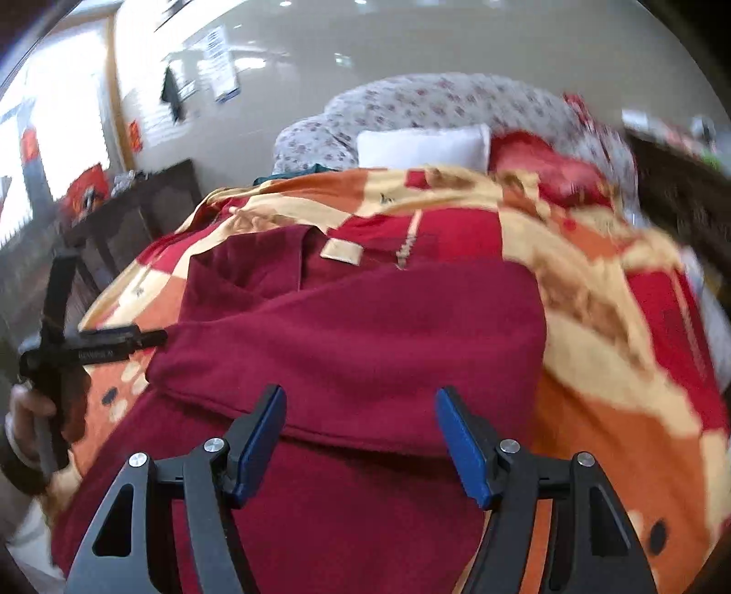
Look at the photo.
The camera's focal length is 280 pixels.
Query: From where the camera sits, does the spot at (259, 437) lie nearer than the cream label seen at (342, 251)?
a. No
b. Yes
Result: b
Query: Can you tell how far the spot at (335, 226) is from the camera?
a. 450 mm
b. 236 mm
Result: a
Query: The spot at (186, 307) vs the spot at (325, 396), which is nearer the lens?
a. the spot at (186, 307)
b. the spot at (325, 396)
Result: b
Query: Distance of the spot at (228, 403) from the lens?
a. 52 mm
b. 103 mm
c. 203 mm
Result: c
Query: How far from the camera would you say the spot at (572, 277) is?
a. 185 mm
b. 115 mm
c. 72 mm
d. 297 mm
Result: d
Query: quick q: the spot at (528, 241) under 200 mm from the cam?
a. No
b. Yes
Result: a
